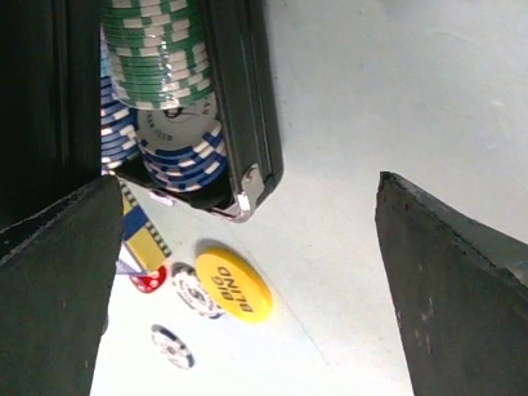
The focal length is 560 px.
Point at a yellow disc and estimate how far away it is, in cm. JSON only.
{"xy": [233, 284], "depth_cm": 30.8}
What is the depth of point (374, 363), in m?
0.272
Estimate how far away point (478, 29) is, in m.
0.152
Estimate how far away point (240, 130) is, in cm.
19.8
